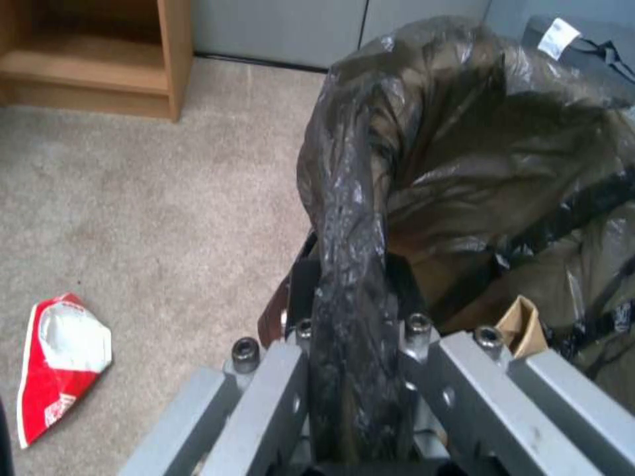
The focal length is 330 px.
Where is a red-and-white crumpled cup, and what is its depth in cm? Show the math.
Pixel: (60, 363)
Endpoints: (22, 367), (97, 378)
Size in the image = sqrt((97 - 22)^2 + (378 - 367)^2) = 76 px
Physical size: about 11.4 cm
Depth = focal length * physical size / size in the image = 330 * 11.4 / 76 = 49.5 cm
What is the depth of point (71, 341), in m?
0.490
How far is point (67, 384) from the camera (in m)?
0.461
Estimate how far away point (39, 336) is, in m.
0.460
